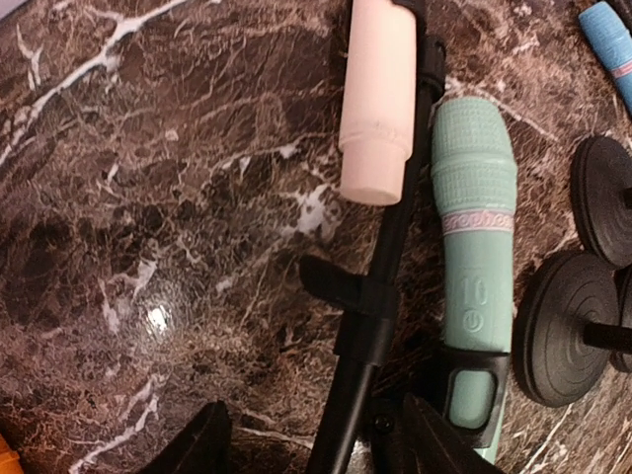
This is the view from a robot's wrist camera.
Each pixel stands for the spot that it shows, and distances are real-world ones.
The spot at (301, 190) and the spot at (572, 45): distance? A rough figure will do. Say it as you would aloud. two hundred ninety-three millimetres
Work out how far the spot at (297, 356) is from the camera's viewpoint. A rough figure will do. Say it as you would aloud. one hundred sixty-two millimetres
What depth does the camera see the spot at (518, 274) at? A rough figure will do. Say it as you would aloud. one hundred eighty-four millimetres
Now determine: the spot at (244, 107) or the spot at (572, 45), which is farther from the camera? the spot at (572, 45)
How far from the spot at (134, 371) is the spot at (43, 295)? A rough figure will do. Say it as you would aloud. sixty-seven millimetres
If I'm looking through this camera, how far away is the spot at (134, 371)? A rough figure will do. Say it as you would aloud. one hundred fifty millimetres
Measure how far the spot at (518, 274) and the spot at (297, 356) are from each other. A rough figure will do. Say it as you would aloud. one hundred forty-four millimetres
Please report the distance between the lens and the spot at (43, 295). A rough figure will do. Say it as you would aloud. one hundred forty-four millimetres
